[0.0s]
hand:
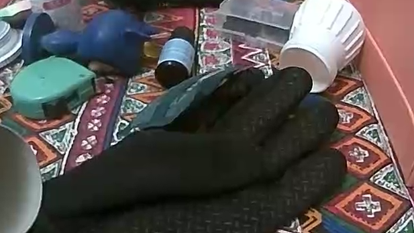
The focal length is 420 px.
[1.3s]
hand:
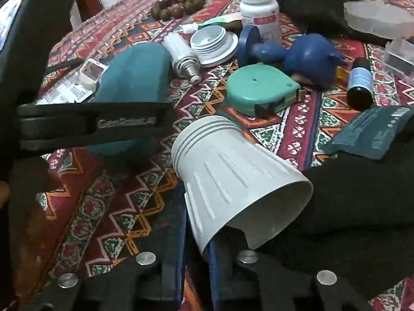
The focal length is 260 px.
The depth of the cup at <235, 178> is 3 in.
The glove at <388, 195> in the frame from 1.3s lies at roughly 4 in from the camera.
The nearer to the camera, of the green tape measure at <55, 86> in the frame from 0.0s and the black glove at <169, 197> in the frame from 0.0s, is the black glove.
